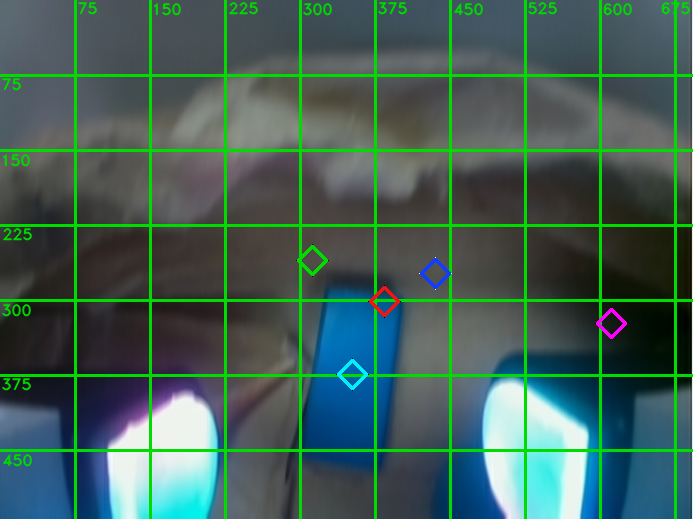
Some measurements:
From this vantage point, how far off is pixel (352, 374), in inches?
5.2 in

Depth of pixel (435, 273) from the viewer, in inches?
5.5 in

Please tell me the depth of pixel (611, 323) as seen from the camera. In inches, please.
5.1 in

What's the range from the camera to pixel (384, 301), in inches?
5.4 in

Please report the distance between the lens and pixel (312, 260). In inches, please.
5.6 in

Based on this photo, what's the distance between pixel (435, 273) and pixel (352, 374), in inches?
2.0 in

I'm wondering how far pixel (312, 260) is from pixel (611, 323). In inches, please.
4.7 in

